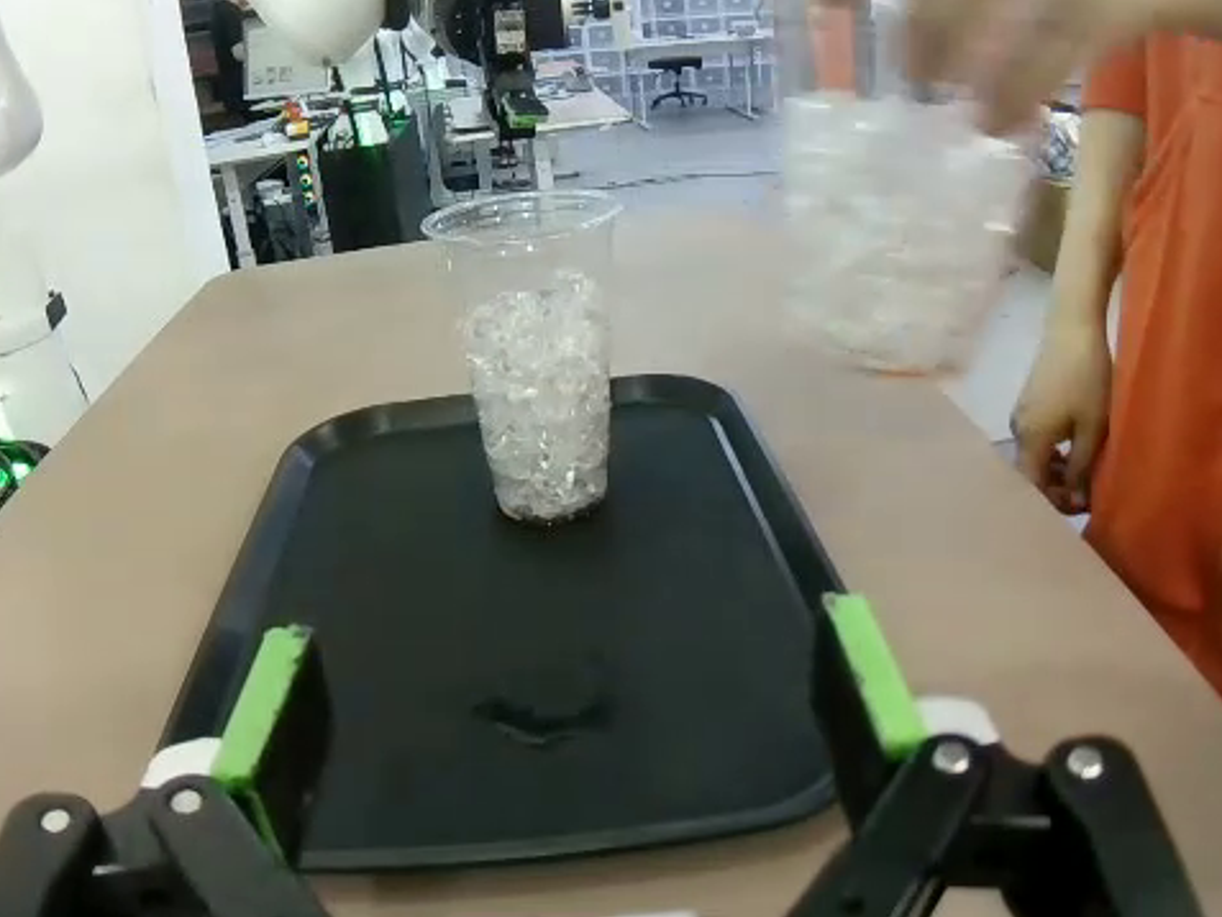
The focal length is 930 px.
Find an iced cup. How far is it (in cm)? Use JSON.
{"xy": [529, 254], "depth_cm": 38.9}
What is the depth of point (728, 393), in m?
0.486
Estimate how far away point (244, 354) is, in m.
0.729
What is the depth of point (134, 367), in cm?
75.2
